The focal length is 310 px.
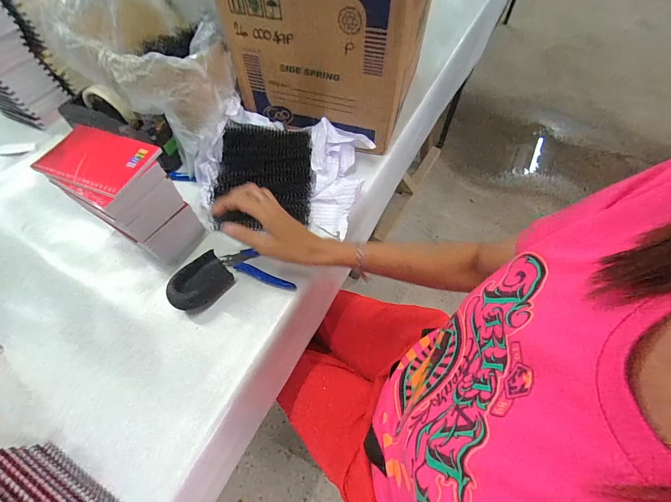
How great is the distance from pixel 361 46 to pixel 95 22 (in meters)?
0.443

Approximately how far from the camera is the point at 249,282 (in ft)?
1.498

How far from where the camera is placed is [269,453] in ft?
3.292

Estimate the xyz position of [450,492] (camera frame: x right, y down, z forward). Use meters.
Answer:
(0.078, 0.163, 0.212)

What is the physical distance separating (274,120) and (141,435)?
519 millimetres

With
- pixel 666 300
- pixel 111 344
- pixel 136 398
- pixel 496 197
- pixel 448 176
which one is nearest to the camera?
pixel 666 300

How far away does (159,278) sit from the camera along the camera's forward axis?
465 millimetres

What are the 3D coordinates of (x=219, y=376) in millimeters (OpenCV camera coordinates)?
(-145, 156, 391)

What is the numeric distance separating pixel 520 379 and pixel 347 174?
42.0 cm

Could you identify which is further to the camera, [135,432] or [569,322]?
[135,432]

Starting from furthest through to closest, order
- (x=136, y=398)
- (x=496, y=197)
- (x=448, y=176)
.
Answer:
1. (x=448, y=176)
2. (x=496, y=197)
3. (x=136, y=398)

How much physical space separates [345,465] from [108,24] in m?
0.808

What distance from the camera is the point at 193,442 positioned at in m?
0.359

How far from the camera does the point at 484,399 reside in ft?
0.756

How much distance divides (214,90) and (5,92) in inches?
17.27

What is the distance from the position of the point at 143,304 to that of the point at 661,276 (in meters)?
0.534

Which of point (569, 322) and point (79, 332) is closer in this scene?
point (569, 322)

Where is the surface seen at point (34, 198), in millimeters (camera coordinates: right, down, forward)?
(-528, -92, 549)

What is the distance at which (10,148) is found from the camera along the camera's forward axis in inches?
23.60

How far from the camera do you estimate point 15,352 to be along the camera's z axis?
0.413 m

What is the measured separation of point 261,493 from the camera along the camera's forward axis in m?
0.956

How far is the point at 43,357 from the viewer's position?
41.5 centimetres

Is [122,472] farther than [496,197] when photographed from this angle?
No
